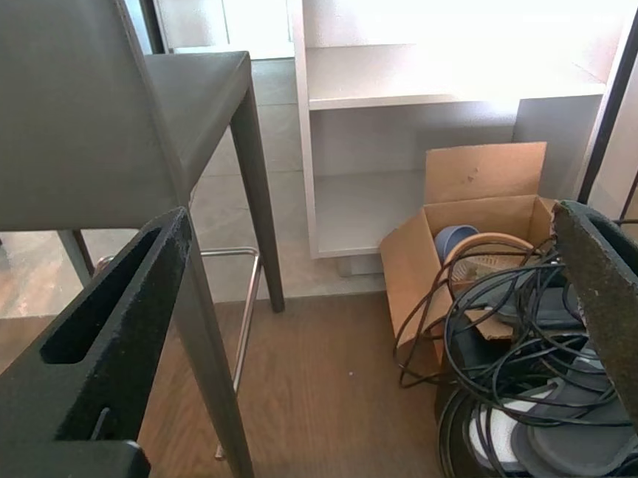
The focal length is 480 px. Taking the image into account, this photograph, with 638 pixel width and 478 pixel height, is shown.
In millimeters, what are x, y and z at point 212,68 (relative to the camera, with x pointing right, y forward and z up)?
(-145, 645, 234)

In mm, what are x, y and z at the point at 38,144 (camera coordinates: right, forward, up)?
(-214, 365, 73)

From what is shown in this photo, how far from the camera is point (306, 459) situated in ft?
2.555

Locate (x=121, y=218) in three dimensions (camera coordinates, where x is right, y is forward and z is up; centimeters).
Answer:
(-16.7, 40.5, 1.7)

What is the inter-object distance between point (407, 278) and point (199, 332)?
17.29 inches

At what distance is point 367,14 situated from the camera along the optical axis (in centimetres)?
100.0

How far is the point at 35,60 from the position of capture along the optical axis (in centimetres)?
32.8

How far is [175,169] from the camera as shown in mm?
393

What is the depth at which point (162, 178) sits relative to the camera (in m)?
0.386

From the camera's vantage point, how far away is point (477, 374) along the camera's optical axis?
53.6 centimetres

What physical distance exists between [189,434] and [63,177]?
23.01 inches

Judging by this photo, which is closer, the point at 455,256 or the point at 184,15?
the point at 455,256

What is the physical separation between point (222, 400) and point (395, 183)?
2.457ft

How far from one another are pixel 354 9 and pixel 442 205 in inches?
18.23

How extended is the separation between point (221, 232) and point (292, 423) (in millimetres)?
601

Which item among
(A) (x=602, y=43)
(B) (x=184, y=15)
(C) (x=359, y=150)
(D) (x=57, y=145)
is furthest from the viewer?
(B) (x=184, y=15)

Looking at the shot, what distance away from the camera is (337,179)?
1179 millimetres

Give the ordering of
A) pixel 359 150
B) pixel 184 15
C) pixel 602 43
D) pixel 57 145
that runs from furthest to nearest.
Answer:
pixel 184 15, pixel 359 150, pixel 602 43, pixel 57 145

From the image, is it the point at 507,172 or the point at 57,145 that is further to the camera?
the point at 507,172

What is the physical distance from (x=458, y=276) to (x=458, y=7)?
588 mm

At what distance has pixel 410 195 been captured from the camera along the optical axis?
111.7 cm

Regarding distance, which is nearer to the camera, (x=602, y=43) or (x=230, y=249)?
(x=602, y=43)

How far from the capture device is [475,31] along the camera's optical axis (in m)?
1.017
